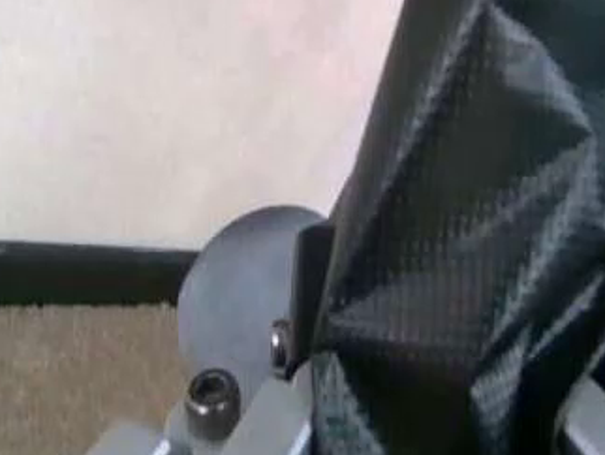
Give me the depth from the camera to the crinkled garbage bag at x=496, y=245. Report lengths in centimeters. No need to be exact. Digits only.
8
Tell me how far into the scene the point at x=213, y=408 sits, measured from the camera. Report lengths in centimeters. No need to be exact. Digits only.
10
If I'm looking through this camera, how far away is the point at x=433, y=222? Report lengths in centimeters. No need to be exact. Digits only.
8
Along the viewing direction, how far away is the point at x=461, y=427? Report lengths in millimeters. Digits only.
78
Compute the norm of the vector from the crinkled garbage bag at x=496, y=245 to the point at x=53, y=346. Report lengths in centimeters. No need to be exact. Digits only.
50
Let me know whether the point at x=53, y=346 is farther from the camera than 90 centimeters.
Nope.
